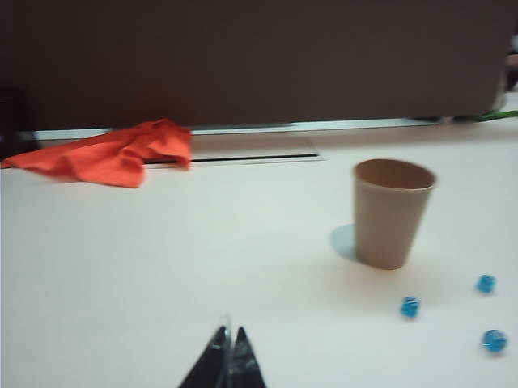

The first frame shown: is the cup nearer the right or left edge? right
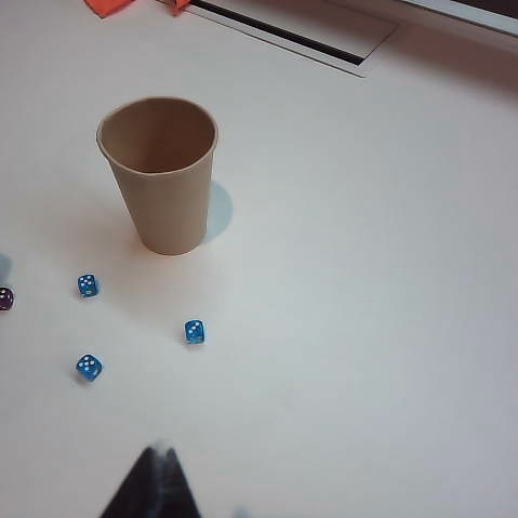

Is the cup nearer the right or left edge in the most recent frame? left
